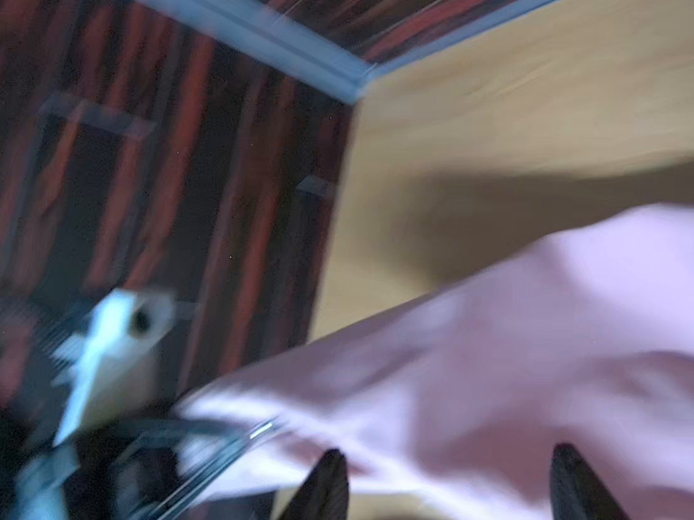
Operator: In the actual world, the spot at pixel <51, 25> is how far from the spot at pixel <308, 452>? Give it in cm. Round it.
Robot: ~62 centimeters
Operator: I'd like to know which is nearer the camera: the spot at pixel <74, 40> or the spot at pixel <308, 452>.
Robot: The spot at pixel <308, 452>
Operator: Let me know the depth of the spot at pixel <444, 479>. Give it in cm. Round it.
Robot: ~20 centimeters
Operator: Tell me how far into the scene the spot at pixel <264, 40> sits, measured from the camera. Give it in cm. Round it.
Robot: ~71 centimeters
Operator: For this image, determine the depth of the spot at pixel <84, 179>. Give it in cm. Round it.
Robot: ~64 centimeters
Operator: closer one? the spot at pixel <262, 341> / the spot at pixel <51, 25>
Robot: The spot at pixel <51, 25>
